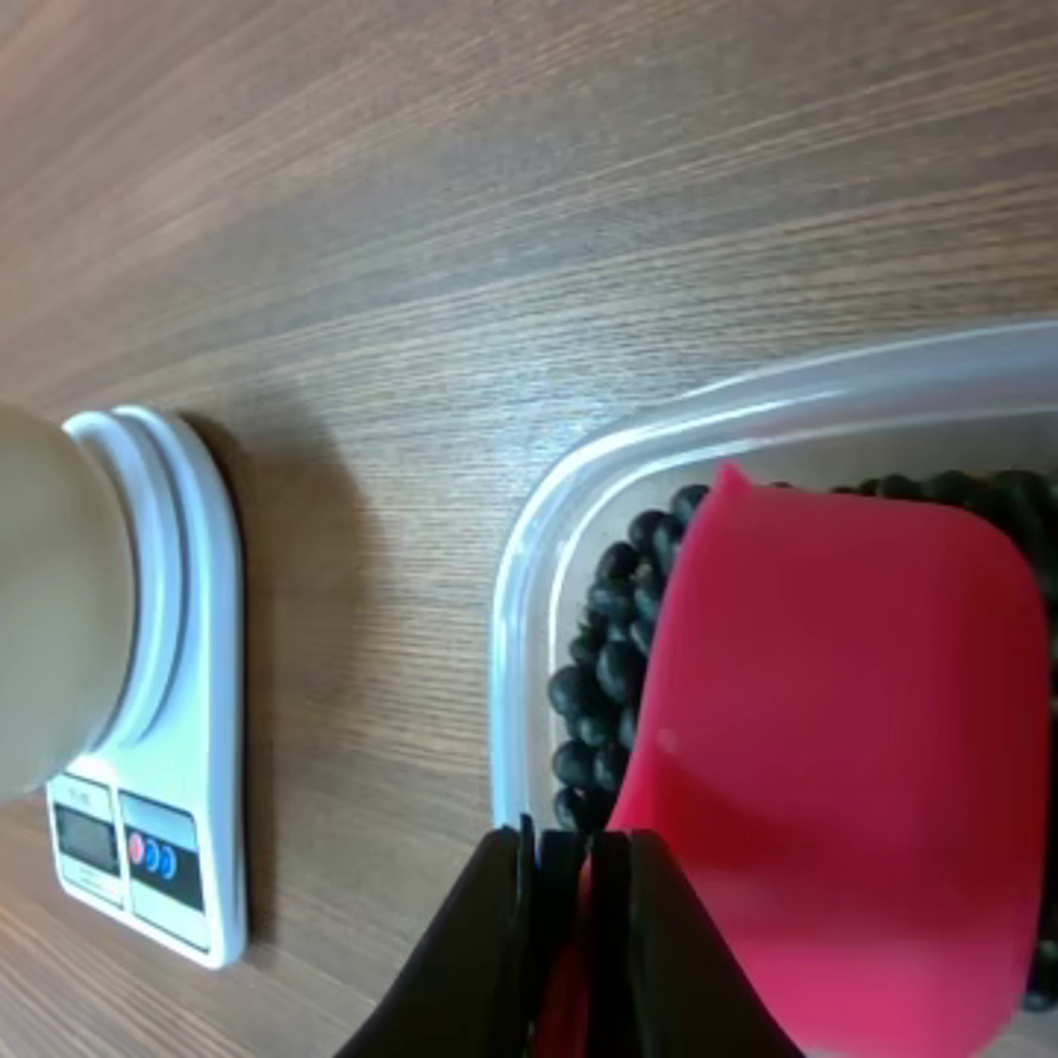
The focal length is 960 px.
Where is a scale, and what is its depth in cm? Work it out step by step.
Position in the image: (148, 794)
Endpoints: (142, 409), (147, 935)
Span in the image = √((147 − 142)² + (935 − 409)²) = 526 px
Real span ≈ 21.5 cm
Distance from the camera = focal length × real span / span in the image = 960 × 21.5 / 526 = 39.2 cm
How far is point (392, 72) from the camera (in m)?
0.323
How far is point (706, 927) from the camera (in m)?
0.071
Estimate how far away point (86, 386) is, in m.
0.479
